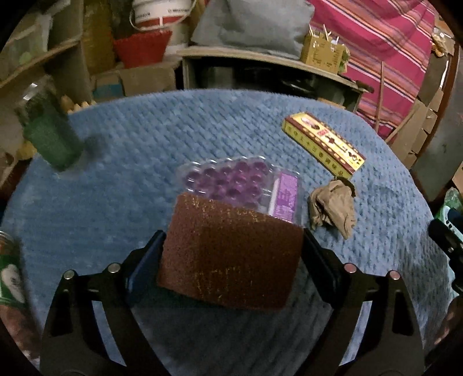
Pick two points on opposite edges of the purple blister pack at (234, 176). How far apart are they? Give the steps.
Actual size ≈ 12.2 cm
Endpoints: (186, 163), (301, 196)
Size in the image = √((301 − 186)² + (196 − 163)²) = 120 px
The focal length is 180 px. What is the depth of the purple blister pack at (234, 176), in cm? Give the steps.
Depth = focal length × actual size / size in the image = 180 × 12.2 / 120 = 18.3 cm
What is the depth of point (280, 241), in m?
0.101
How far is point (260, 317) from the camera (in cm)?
9.7
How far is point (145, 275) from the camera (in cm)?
7.5
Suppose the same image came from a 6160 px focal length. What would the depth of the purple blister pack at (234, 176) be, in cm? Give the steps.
Depth = focal length × actual size / size in the image = 6160 × 12.2 / 120 = 626.3 cm
